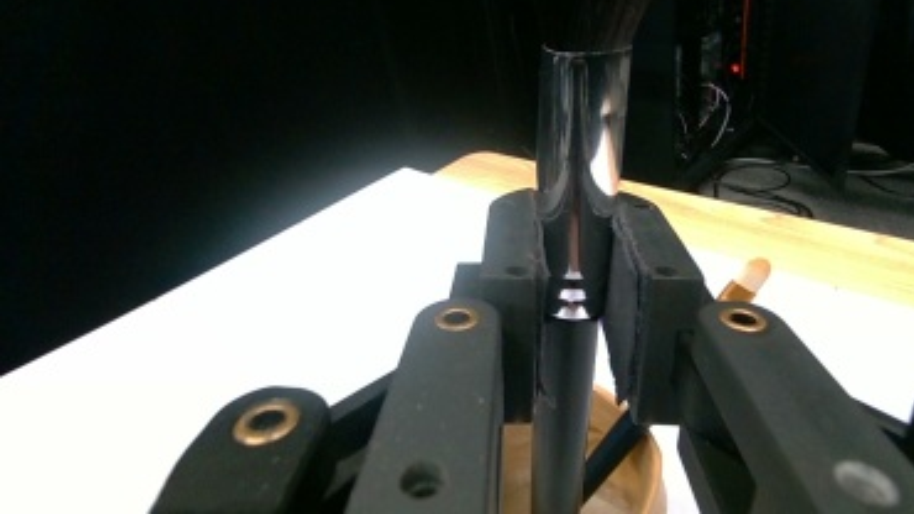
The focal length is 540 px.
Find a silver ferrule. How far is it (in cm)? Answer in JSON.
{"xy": [584, 87], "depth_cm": 8.1}
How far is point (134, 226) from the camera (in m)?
0.922
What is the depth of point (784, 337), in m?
0.067
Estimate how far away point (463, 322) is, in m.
0.070
